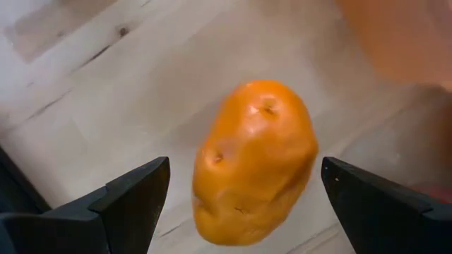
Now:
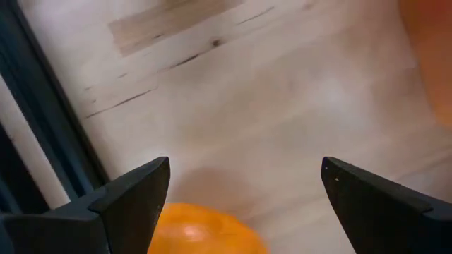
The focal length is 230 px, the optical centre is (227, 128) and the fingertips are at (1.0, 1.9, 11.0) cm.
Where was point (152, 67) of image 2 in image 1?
[63, 68]
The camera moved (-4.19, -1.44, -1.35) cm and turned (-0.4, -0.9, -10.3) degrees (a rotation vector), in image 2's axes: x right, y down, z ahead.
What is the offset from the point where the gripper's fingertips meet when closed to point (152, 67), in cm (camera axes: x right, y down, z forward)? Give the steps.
In image 1: (63, 68)
Lens distortion: small
Corrected for the turn = (63, 68) rotated by (0.4, 0.9, 10.3) degrees = (81, 39)
Disparity in x = 81 - 152 = -71 px
Pixels from centre = 81 - 227 = -146 px
Depth = (focal length * move right - pixels from centre * move ahead) / disparity = (230 * (-4.19) - (-146) * (-1.35)) / (-71) = (-963.7 - 197.1) / (-71) = -1160.8 / (-71) = 16.3 cm
Right of the camera = (x - centre x) * depth / focal length = (152 - 227) * 16.3 / 230 = -5.3 cm
Down from the camera = (y - centre y) * depth / focal length = (67 - 128) * 16.3 / 230 = -4.3 cm
Offset = (right, down, depth) - fingertips = (-5.3, -4.3, 16.3) - (1.0, 1.9, 11.0) = (-6.3, -6.2, 5.3) cm
Would closing now pinch that exact spot? no
